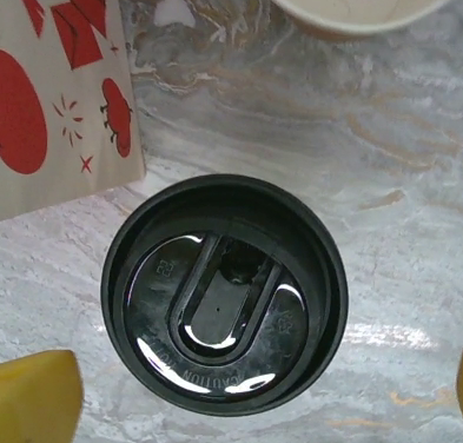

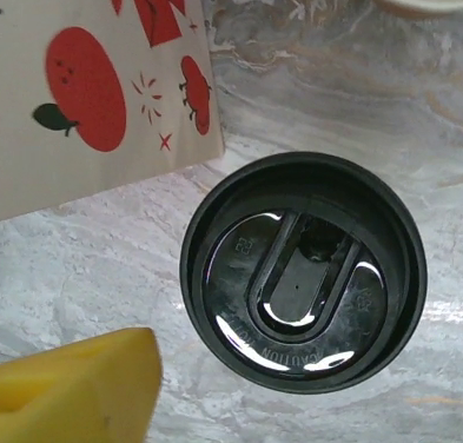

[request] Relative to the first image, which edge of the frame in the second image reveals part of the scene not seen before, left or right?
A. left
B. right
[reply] A. left
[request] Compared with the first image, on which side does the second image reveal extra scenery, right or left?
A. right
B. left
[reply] B. left
